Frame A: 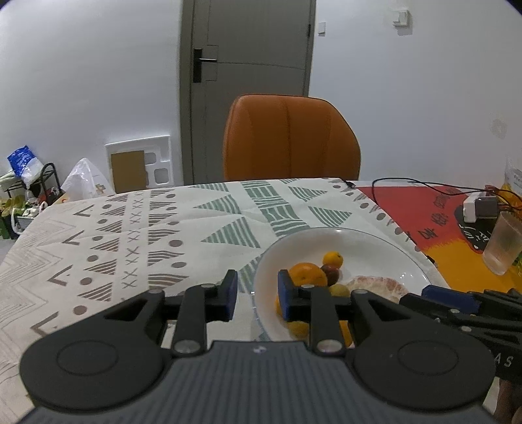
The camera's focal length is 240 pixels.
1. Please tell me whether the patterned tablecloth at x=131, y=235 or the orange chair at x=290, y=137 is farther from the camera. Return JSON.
{"estimate": "orange chair"}
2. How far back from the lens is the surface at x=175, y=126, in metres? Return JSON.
{"estimate_m": 1.457}
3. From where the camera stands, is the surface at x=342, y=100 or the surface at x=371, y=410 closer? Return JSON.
{"estimate": "surface at x=371, y=410"}
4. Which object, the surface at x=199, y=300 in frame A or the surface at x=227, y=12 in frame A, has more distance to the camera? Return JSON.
{"estimate": "surface at x=227, y=12 in frame A"}
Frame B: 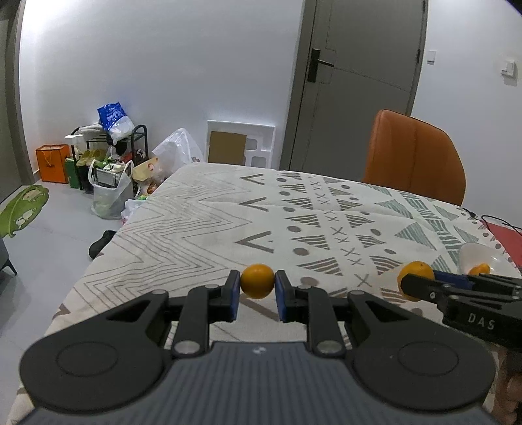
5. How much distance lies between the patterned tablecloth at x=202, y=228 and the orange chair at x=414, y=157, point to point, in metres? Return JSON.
{"estimate_m": 0.752}
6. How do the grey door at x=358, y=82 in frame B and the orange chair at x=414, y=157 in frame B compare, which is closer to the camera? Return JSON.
{"estimate": "orange chair"}
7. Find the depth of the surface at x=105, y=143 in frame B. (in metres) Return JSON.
{"estimate_m": 1.521}
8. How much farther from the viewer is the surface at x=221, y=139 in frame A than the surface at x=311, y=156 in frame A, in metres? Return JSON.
{"estimate_m": 0.821}
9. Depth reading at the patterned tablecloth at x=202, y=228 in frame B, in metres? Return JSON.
{"estimate_m": 0.292}
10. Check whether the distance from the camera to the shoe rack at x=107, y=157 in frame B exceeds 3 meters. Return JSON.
{"estimate": false}
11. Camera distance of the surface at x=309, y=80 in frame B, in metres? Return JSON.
{"estimate_m": 1.366}
